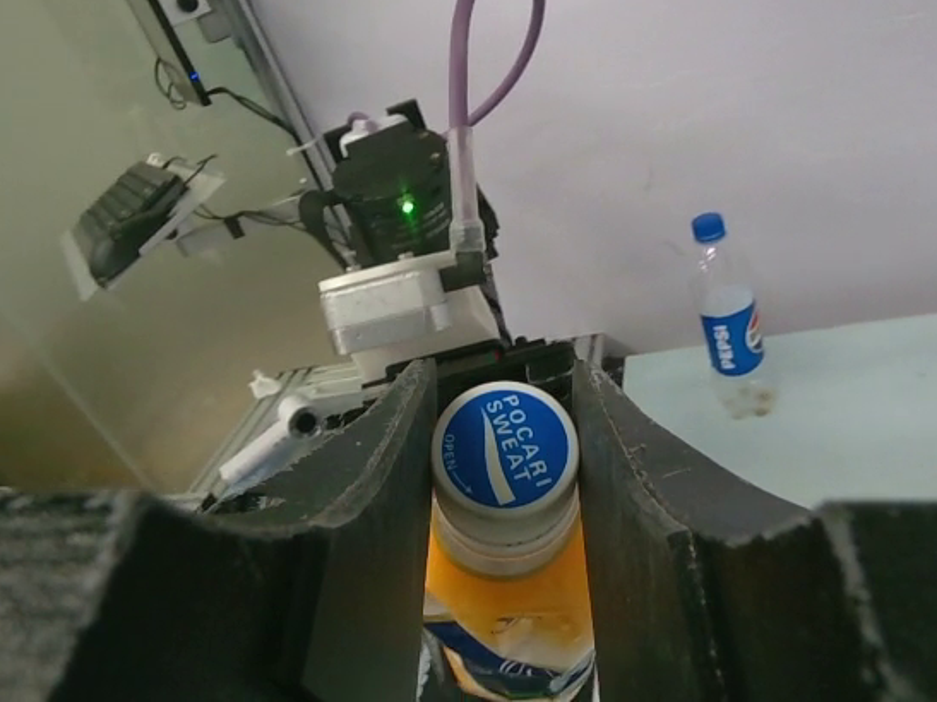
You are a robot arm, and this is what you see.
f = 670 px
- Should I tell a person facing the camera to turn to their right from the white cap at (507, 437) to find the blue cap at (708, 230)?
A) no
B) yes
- A
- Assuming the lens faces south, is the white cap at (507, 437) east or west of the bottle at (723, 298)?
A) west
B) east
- B
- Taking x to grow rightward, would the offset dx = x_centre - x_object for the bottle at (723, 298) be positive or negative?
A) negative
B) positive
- A
